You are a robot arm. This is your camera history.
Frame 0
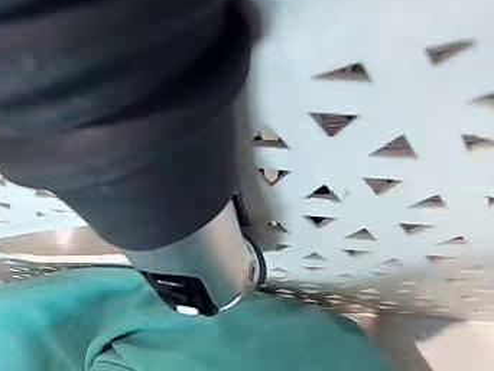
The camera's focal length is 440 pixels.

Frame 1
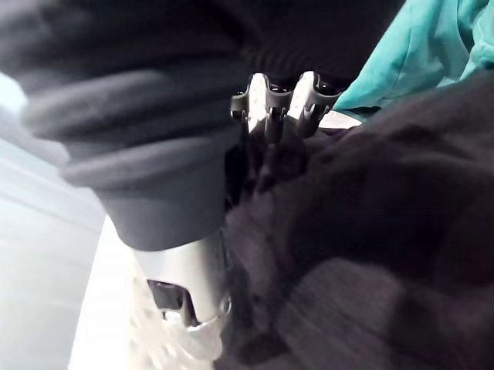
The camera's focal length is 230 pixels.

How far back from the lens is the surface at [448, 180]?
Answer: Around 4.4 in
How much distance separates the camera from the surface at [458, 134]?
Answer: Around 4.9 in
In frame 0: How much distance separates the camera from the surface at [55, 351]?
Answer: Around 6.2 in
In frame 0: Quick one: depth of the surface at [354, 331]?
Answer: Around 5.0 in
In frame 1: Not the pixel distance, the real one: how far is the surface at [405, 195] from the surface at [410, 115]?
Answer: Around 2.4 in
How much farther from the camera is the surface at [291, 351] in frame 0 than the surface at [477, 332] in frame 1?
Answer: 2.4 in
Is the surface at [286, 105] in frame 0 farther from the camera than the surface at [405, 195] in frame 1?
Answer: Nope
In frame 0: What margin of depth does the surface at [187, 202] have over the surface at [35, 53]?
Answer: Around 1.0 in
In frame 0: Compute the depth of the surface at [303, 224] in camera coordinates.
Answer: Around 3.8 in
